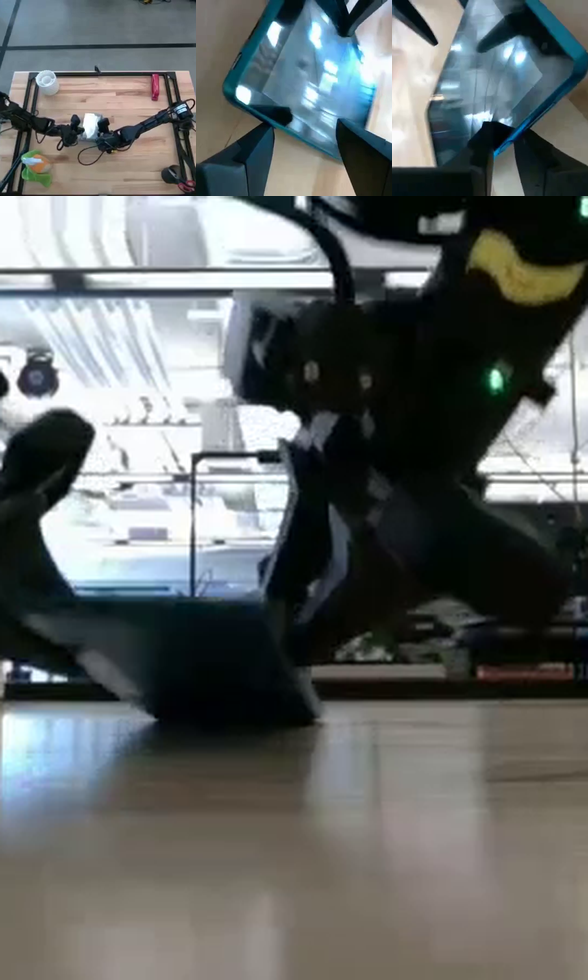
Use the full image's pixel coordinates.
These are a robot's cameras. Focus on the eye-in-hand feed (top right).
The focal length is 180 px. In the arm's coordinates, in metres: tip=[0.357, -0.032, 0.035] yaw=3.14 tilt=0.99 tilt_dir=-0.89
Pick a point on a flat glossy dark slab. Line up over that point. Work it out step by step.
Flat glossy dark slab: pixel (492, 76)
Where the gripper would land: (544, 138)
Offset right in the picture ≈ -0.002 m
Offset up in the picture ≈ 0.035 m
Picture right, in the arm's axes = (cos(yaw), sin(yaw)) = (cos(3.14), sin(3.14)) = (-1.000, 0.002)
Picture up, in the arm's axes = (-sin(yaw), cos(yaw)) = (-0.002, -1.000)
Move = offset right × picture right + offset up × picture up = -0.002 × (-1.000, 0.002) + 0.035 × (-0.002, -1.000) = (0.002, -0.035) m
Target = tip + move = (0.357, -0.032) + (0.002, -0.035) = (0.359, -0.067) m
Length of the move = √(0.002² + (-0.035)²) = 0.035 m
Lined up before moving (within 0.02 m)? 0.035 ≥ 0.02, so no
